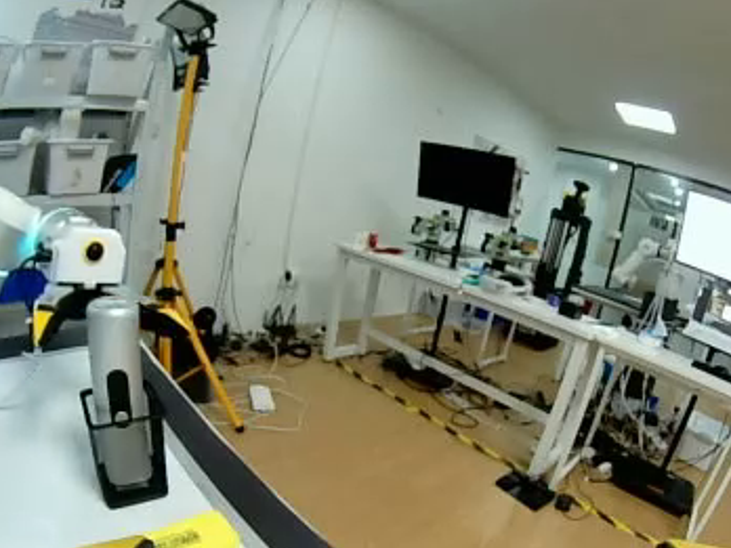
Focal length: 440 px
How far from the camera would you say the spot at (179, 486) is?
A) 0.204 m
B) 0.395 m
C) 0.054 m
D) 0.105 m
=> B
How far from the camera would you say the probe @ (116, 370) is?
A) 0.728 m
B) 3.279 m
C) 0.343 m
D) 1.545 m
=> C
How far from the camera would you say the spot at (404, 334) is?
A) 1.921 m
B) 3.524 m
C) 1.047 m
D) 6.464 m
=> B
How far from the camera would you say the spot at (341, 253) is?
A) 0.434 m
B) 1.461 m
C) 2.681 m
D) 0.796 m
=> C
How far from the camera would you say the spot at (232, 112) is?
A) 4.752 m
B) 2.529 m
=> B
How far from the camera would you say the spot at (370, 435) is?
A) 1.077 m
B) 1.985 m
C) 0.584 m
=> B
